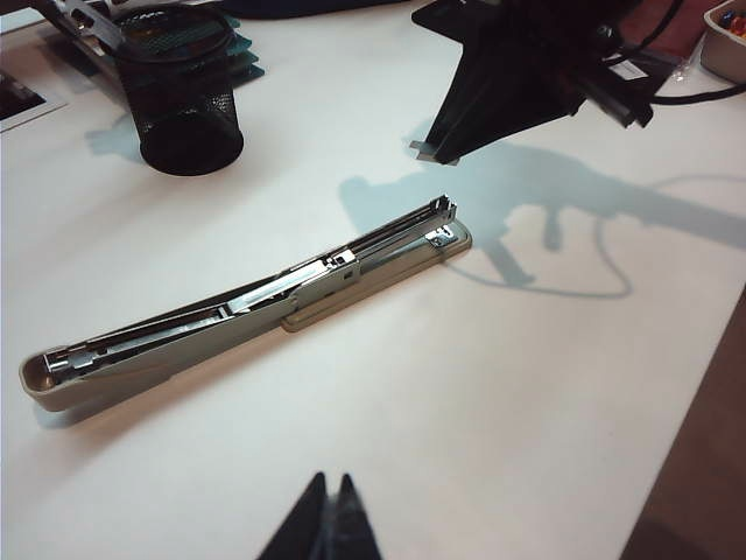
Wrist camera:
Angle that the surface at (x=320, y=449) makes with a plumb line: 90°
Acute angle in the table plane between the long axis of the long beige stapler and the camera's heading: 53°
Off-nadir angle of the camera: 40°
